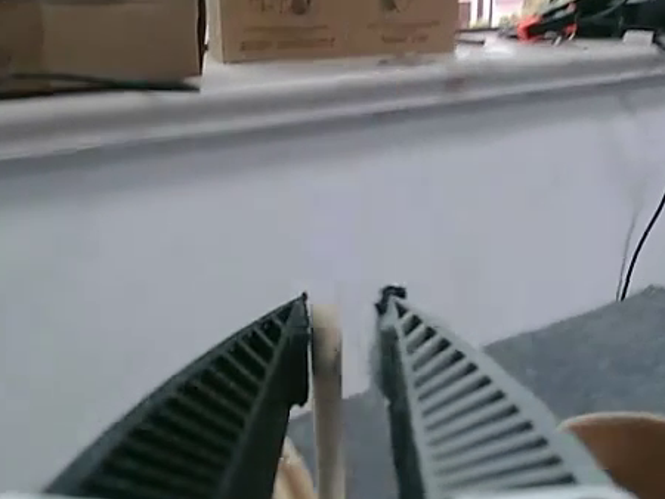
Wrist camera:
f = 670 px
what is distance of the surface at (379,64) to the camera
45.5 cm
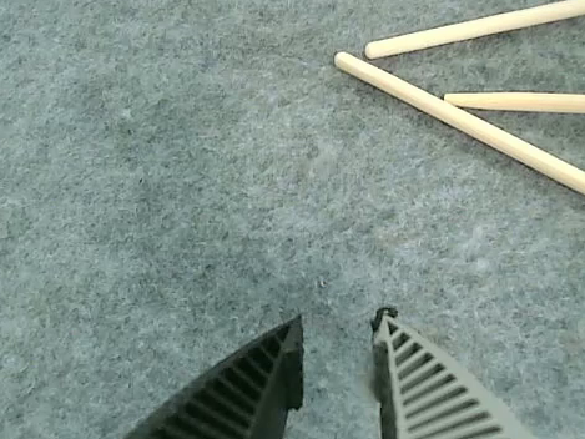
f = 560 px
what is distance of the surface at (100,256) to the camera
19.4 cm
